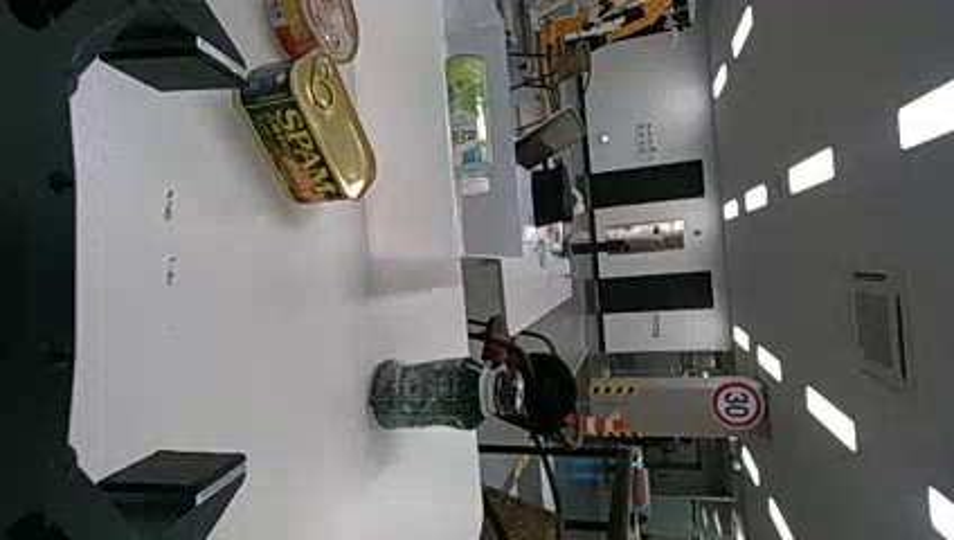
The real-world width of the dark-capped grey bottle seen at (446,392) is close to 56 mm.
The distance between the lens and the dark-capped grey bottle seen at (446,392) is 419 mm.
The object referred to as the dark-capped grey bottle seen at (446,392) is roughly 138 mm long.
